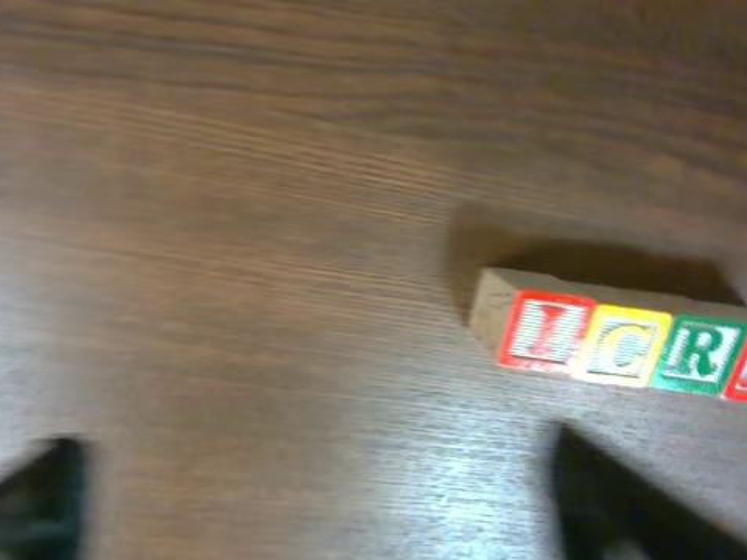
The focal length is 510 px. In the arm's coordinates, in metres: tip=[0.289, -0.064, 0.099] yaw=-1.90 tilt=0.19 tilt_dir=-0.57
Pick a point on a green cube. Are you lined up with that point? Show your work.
Green cube: at (707, 339)
Where the gripper would land: (285, 292)
Gap right in the picture ≈ 0.155 m
Gap up in the picture ≈ -0.011 m
Picture right, in the arm's axes = (cos(yaw), sin(yaw)) = (cos(-1.90), sin(-1.90)) = (-0.323, -0.946)
Picture up, in the arm's axes = (-sin(yaw), cos(yaw)) = (0.946, -0.323)
Move = gap right × picture right + gap up × picture up = 0.155 × (-0.323, -0.946) + (-0.011) × (0.946, -0.323) = (-0.060, -0.143) m
New position = tip + move = (0.289, -0.064) + (-0.060, -0.143) = (0.229, -0.207) m
Distance to move = √((-0.060)² + (-0.143)²) = 0.155 m
Lined up (within 0.02 m)? 0.155 ≥ 0.02, so no
